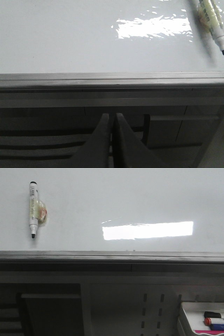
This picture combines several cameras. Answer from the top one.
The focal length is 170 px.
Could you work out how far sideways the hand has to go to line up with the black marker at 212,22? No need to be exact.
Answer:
Right 14 cm
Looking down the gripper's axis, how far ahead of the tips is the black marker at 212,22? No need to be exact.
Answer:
About 15 cm
